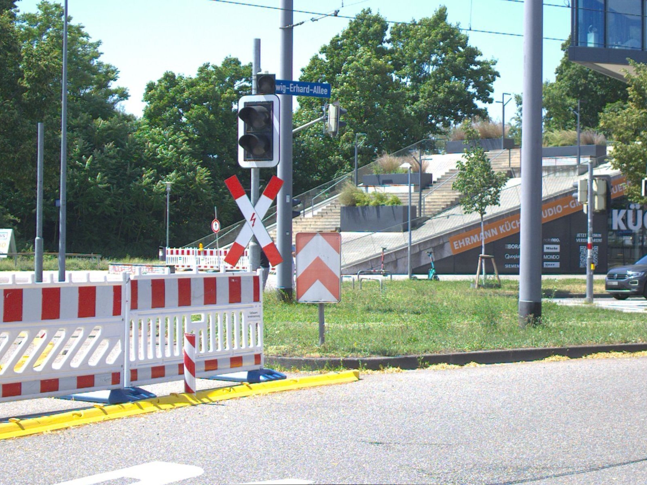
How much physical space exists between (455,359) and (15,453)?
7.07 meters

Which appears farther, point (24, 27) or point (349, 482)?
point (24, 27)

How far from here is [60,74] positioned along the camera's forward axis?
4854 centimetres

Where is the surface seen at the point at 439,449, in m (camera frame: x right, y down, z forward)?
(0.83, 1.47, 9.93)

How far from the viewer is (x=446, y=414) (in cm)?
1167

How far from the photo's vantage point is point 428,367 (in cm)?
1482

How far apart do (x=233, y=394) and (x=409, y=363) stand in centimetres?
334

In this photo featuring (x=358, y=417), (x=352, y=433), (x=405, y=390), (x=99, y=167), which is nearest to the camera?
(x=352, y=433)

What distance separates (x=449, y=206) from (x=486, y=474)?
55.8 meters

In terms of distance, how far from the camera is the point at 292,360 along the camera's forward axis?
1374 cm

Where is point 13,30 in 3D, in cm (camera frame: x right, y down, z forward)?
(-988, -670, 4414)

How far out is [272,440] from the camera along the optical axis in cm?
1005

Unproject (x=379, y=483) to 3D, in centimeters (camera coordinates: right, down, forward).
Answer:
(35, 147, 854)

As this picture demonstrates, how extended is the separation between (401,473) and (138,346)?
30.0ft

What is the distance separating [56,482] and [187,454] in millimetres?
1394

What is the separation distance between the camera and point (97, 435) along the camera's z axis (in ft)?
32.7

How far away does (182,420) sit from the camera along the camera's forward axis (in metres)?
11.0

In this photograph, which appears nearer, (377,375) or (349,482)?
(349,482)

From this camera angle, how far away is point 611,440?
10563 millimetres

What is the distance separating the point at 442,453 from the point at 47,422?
2836 millimetres

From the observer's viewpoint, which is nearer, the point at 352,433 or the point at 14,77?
the point at 352,433

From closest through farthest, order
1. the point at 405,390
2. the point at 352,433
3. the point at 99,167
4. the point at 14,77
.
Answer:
the point at 352,433 → the point at 405,390 → the point at 99,167 → the point at 14,77

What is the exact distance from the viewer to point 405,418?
1124 cm
